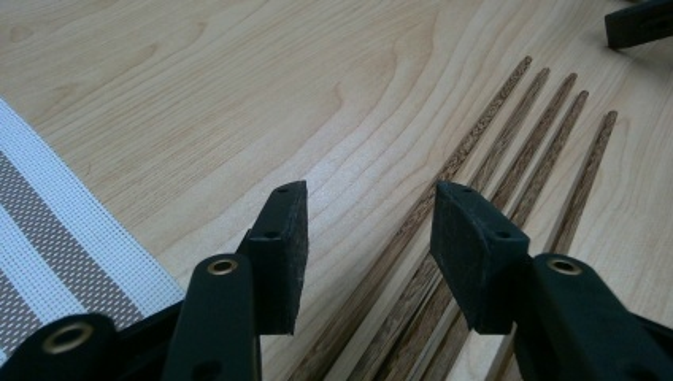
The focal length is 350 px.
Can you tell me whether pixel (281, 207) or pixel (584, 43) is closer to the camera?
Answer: pixel (281, 207)
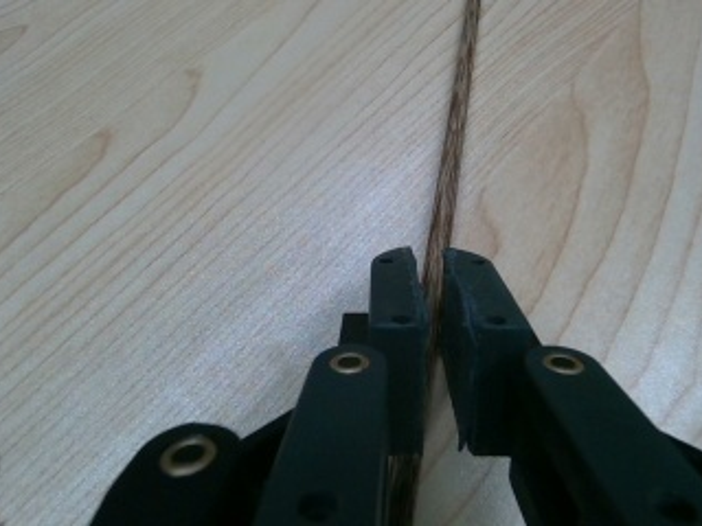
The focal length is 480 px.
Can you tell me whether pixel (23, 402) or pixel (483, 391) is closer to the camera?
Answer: pixel (483, 391)
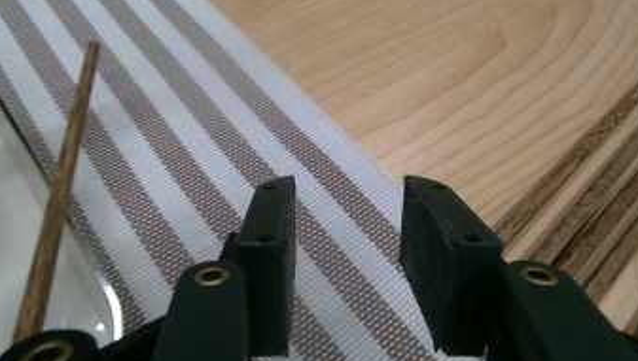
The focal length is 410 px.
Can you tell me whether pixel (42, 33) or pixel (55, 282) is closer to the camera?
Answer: pixel (55, 282)
